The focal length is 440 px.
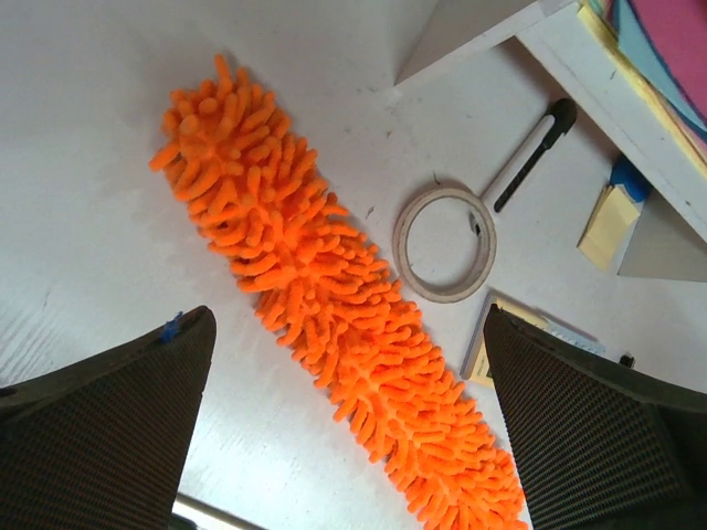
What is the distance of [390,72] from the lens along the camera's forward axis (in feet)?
1.09

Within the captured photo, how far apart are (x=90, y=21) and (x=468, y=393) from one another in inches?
15.17

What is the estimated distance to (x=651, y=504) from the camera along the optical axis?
0.07m

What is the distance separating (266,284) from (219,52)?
0.507ft

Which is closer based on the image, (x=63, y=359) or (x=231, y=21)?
(x=63, y=359)

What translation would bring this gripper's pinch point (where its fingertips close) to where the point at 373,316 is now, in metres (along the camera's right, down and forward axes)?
(0.015, 0.017, 0.141)

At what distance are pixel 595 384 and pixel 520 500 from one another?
37.0cm

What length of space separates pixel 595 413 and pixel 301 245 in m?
0.21

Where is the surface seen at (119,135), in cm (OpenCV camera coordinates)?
(-14.1, -7.8, 25.9)

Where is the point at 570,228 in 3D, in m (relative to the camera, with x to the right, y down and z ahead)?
(0.215, -0.036, 0.429)

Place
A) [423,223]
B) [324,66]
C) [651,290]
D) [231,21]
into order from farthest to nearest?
[651,290]
[423,223]
[324,66]
[231,21]

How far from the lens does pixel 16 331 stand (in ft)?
0.80

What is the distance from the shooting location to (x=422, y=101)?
0.35 meters

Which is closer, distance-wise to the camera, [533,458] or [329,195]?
[533,458]

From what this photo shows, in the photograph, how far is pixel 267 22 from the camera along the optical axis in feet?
0.96

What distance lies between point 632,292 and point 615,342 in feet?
0.20

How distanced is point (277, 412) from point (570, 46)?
0.30 meters

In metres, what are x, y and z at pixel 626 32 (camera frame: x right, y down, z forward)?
(0.155, -0.131, 0.243)

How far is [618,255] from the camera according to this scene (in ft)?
1.52

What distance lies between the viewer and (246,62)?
0.29 meters

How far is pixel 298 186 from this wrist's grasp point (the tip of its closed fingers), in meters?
0.13

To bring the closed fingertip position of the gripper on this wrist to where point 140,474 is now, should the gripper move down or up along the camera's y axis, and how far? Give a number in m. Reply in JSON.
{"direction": "down", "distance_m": 0.031}

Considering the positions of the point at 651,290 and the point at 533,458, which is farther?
the point at 651,290

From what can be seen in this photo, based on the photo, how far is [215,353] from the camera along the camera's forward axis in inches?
11.40

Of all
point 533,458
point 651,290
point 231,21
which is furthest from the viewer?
point 651,290

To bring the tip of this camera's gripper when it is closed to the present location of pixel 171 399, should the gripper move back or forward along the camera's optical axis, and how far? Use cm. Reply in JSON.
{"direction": "back", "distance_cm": 3.4}

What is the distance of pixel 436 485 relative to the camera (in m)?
0.33
